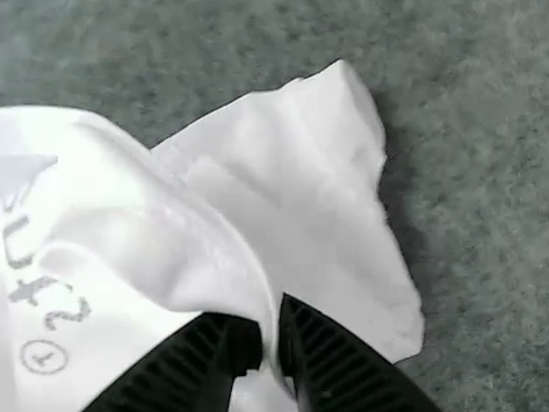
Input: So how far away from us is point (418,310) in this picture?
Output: 212 mm
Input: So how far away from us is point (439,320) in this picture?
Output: 216 mm
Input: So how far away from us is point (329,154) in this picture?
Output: 203 mm
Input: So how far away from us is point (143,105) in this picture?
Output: 228 mm
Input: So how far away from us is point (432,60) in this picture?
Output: 227 mm
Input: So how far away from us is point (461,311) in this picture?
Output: 217 mm
